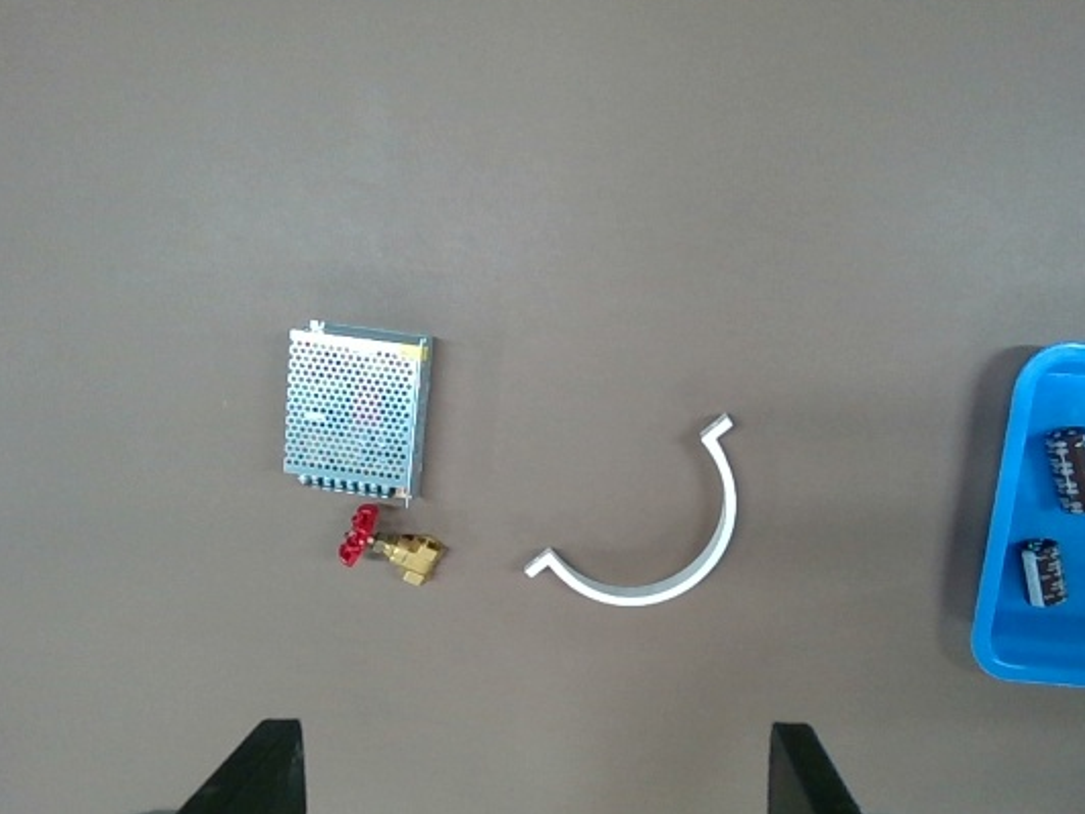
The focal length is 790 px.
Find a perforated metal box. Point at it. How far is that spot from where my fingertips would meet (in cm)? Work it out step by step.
Where the fingertips would meet: at (536, 766), depth ~ 16.4 cm
Perforated metal box: at (359, 382), depth ~ 58.9 cm
Ahead = object depth - fingertip depth = 58.9 - 16.4 = 42.5 cm
Right of the fingertips ~ -15.8 cm
Down from the fingertips ~ -12.6 cm
Straight-line distance = sqrt(ahead**2 + right**2 + down**2) = sqrt(42.5**2 + (-15.8)**2 + (-12.6)**2) = 47.1 cm
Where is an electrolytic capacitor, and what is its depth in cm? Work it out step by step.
Pixel: (1071, 453)
Edge pixels: (1064, 429), (1084, 512)
Size in the image = sqrt((1084 - 1064)**2 + (512 - 429)**2) = 85 px
Physical size ~ 6.5 cm
Distance from the camera = focal length * physical size / size in the image = 790 * 6.5 / 85 = 60.4 cm
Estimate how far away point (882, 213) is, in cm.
58.1
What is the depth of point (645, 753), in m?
0.677
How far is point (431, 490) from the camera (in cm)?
63.9
